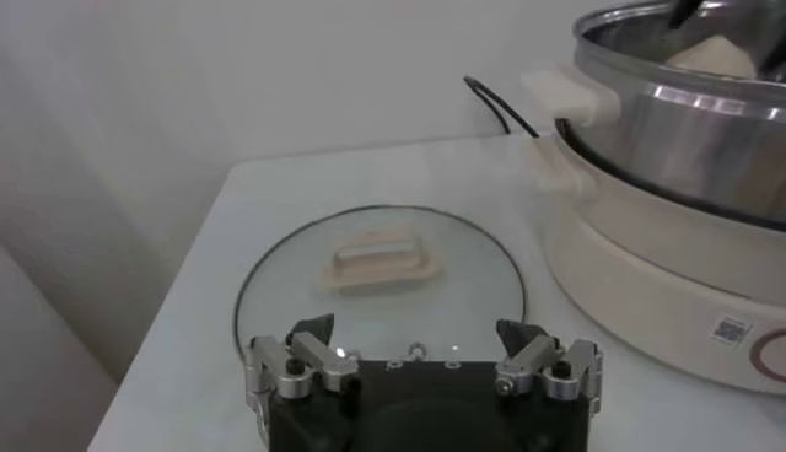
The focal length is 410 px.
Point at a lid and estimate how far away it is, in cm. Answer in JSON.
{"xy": [397, 267], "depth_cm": 36.7}
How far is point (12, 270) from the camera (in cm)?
52.0
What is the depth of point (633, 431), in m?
0.274
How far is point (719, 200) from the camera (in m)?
0.228
